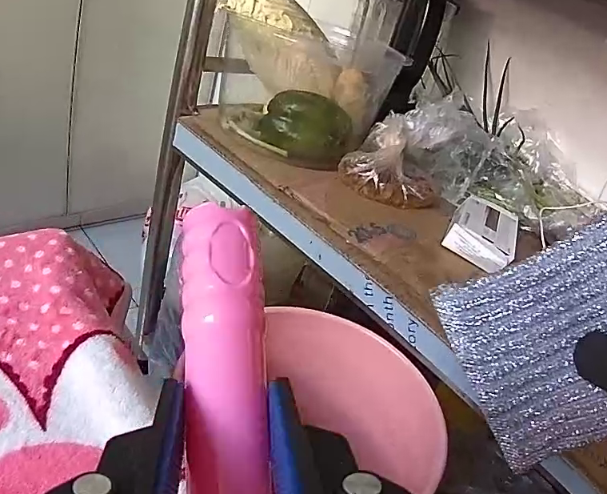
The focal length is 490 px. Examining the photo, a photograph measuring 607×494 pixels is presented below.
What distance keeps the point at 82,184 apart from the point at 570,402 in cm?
114.3

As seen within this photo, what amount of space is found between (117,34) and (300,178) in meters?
0.68

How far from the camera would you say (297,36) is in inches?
21.73

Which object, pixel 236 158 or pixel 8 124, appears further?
pixel 8 124

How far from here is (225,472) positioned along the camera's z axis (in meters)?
0.11

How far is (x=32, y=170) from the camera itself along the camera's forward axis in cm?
97.5

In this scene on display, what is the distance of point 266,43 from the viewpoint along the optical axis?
0.55 metres

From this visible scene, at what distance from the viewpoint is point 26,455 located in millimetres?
223

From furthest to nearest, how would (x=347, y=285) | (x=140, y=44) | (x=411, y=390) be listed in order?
1. (x=140, y=44)
2. (x=347, y=285)
3. (x=411, y=390)

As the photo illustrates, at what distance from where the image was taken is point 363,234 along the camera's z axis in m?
0.47

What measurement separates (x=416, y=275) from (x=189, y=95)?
379 mm

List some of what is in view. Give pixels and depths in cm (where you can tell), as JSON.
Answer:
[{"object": "clear bowl", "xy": [304, 80]}, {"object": "blender", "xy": [407, 6], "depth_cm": 60.3}, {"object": "pink plastic handle", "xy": [223, 368], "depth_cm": 11.9}]

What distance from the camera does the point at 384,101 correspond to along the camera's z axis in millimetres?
620

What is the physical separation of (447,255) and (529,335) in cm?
30.8

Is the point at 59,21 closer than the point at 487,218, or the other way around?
the point at 487,218

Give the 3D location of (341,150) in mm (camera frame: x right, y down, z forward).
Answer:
(46, -113, 574)

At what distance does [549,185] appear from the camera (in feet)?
2.09

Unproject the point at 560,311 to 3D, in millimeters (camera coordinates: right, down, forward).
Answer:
(98, 23, 169)
